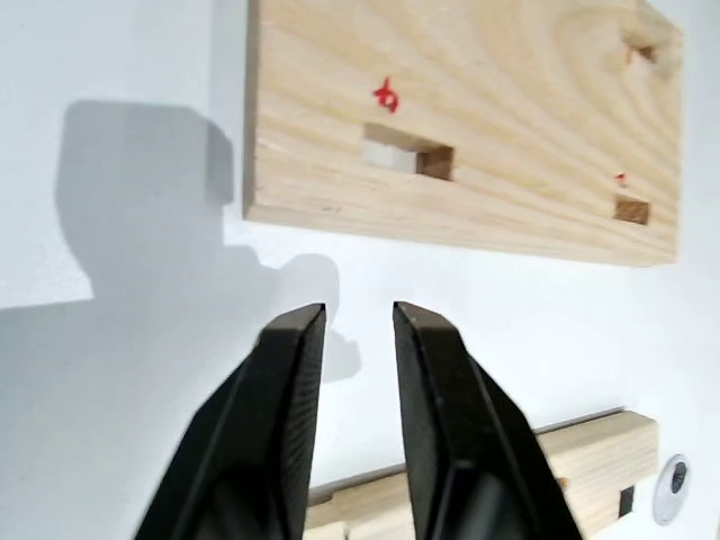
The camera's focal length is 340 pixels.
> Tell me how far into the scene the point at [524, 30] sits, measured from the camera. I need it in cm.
About 13.7 centimeters.
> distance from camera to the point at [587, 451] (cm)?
Its depth is about 18.1 centimeters.
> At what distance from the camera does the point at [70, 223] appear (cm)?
9.8 centimeters, roughly.
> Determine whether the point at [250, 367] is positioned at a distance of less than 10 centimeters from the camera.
Yes.
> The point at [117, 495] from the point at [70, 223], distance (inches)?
3.3 inches or so.
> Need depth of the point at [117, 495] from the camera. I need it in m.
Maybe 0.107 meters.
